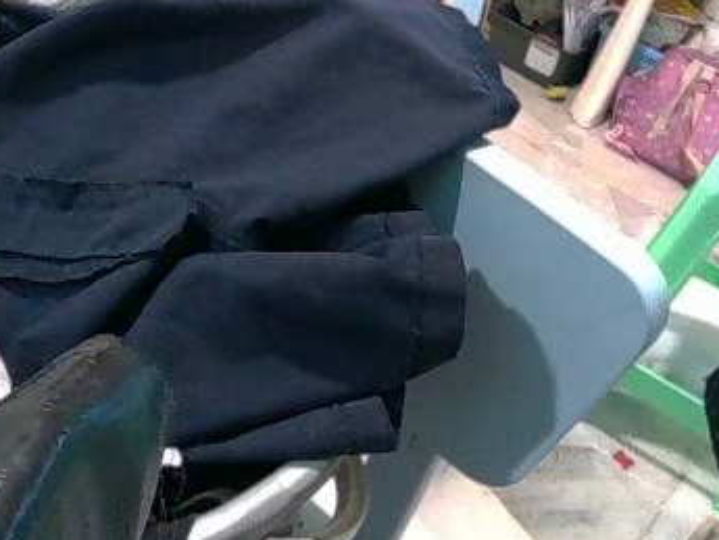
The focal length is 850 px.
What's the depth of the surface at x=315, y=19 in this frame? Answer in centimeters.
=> 45.6
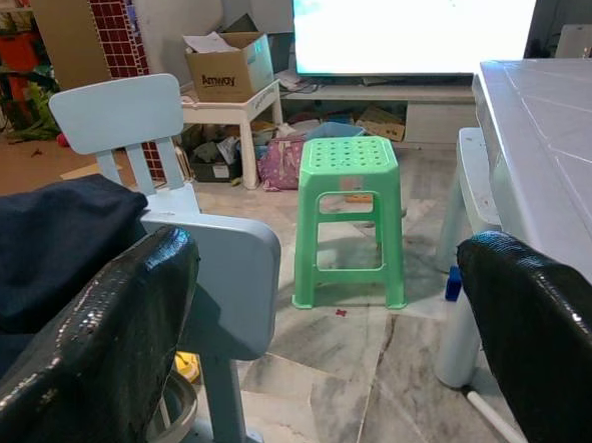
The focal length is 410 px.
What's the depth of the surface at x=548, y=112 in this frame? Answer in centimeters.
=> 41.4
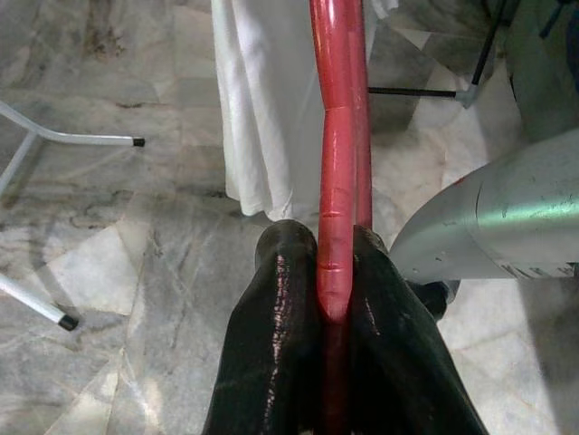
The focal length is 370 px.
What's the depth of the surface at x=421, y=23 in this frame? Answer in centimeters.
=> 123.9
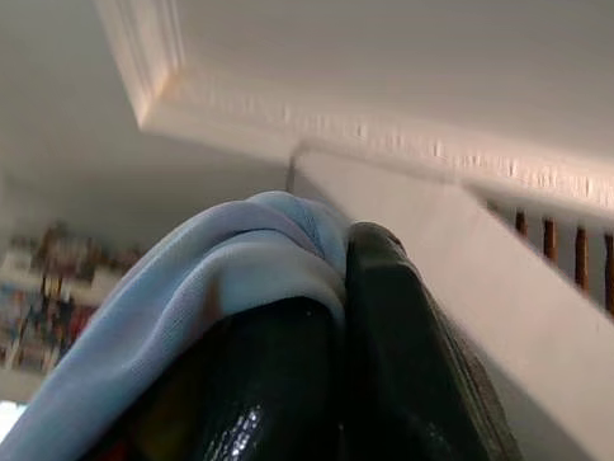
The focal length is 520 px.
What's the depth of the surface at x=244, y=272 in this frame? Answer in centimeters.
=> 6.7
